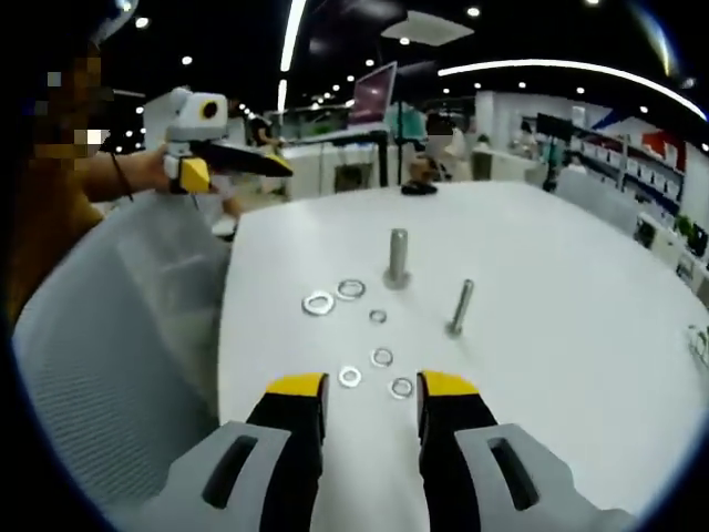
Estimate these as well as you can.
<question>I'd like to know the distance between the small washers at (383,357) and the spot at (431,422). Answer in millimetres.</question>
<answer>Roughly 123 mm in a straight line.</answer>
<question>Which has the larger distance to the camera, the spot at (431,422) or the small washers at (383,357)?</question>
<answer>The small washers at (383,357) is further.</answer>
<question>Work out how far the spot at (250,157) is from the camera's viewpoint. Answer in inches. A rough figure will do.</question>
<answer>About 9 in.</answer>
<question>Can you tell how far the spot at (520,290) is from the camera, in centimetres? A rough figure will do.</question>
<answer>25 cm.</answer>
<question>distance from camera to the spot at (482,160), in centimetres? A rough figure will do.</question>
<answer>Around 260 cm.</answer>
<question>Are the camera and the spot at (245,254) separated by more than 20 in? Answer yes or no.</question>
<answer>No.</answer>
